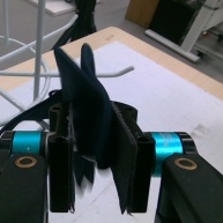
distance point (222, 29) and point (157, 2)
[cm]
The distance is about 78 cm.

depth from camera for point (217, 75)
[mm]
2117 mm.

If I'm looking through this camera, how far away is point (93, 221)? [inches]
Point (93, 221) sits about 12 in away.

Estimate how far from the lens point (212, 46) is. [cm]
Roughly 243 cm from the viewpoint.

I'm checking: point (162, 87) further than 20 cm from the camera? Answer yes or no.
yes

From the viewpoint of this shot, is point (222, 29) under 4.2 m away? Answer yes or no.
yes

